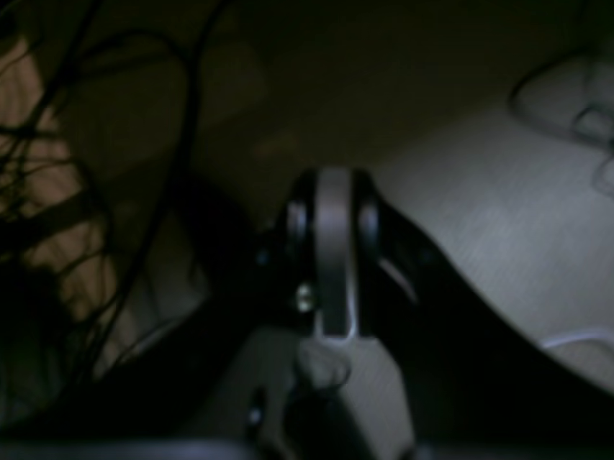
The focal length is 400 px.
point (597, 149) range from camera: 25.1 inches
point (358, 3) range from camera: 30.9 inches
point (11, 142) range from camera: 37.3 inches
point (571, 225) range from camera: 24.9 inches
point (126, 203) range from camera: 33.7 inches
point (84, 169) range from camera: 35.1 inches
